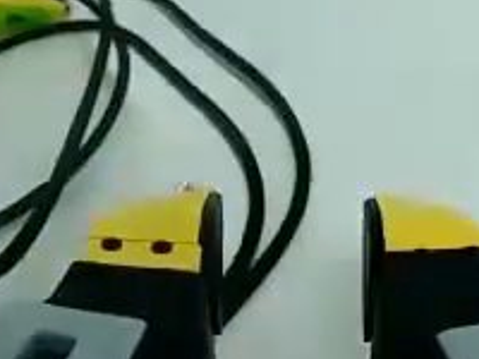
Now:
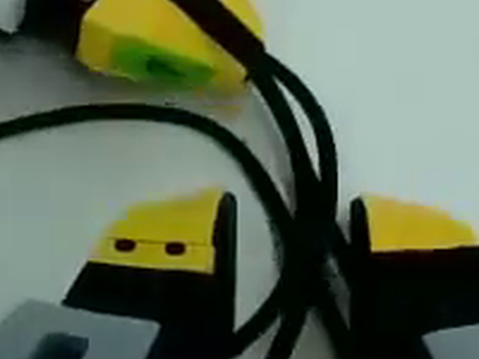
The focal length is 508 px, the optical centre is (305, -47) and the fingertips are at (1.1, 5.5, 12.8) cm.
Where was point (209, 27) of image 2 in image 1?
out of view
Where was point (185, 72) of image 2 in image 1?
[28, 16]
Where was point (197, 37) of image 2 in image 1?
out of view
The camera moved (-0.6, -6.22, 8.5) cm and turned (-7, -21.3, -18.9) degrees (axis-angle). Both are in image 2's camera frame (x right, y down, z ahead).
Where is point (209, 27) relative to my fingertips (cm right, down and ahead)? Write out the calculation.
Match in image 1: out of view, so can't triangulate
Depth by eye: about 13.9 cm
Right of the camera = (x - centre x) * depth / focal length = (209 - 305) * 13.9 / 508 = -2.6 cm
Down from the camera = (y - centre y) * depth / focal length = (27 - (-47)) * 13.9 / 508 = 2.0 cm
From the fingertips = (right, down, depth) - fingertips = (-2.6, 2.0, 13.9) - (1.1, 5.5, 12.8) = (-3.7, -3.5, 1.1) cm
Between the fingers? no
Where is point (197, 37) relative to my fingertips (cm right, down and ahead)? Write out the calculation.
Match in image 1: out of view, so can't triangulate
Depth by eye: about 13.6 cm
Right of the camera = (x - centre x) * depth / focal length = (197 - 305) * 13.6 / 508 = -2.9 cm
Down from the camera = (y - centre y) * depth / focal length = (37 - (-47)) * 13.6 / 508 = 2.2 cm
From the fingertips = (right, down, depth) - fingertips = (-2.9, 2.2, 13.6) - (1.1, 5.5, 12.8) = (-4.0, -3.3, 0.8) cm
Between the fingers? no
